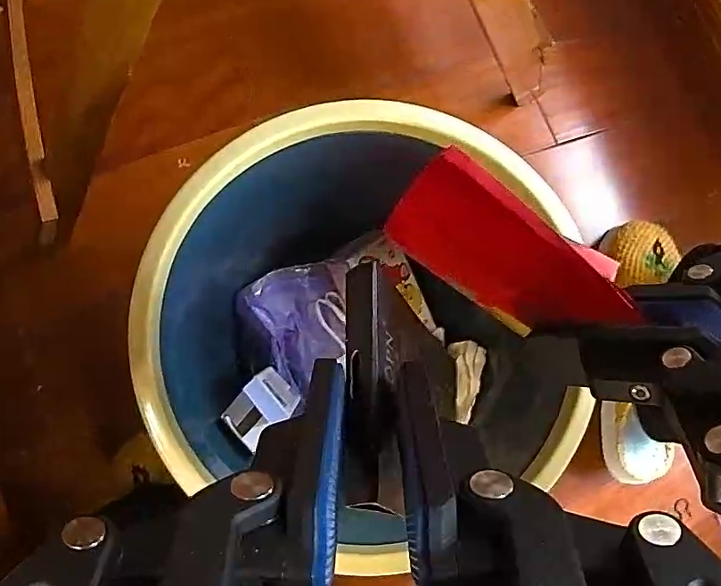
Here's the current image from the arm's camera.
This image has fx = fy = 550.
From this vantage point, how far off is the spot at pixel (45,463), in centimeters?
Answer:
The camera is 46.4 centimeters from the spot at pixel (45,463).
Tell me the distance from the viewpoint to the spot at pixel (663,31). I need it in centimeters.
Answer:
Approximately 60.9 centimeters.
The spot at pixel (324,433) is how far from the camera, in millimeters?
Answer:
It's 96 millimeters away.
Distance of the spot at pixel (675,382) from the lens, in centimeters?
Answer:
Roughly 9.1 centimeters.
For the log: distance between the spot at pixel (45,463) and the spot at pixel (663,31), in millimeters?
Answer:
approx 908 millimeters
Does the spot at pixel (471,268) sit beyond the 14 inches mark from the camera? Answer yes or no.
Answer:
No.
